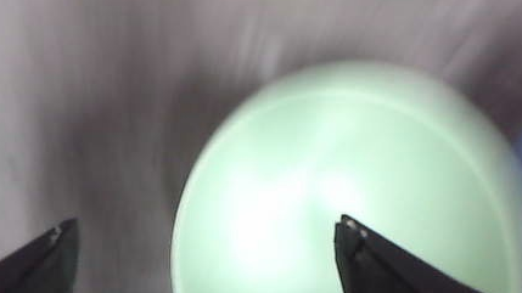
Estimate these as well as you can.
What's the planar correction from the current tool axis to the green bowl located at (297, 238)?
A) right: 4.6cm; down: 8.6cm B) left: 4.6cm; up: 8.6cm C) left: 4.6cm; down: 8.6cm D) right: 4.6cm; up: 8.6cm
A)
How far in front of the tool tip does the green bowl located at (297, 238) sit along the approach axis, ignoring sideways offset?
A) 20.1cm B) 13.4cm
B)
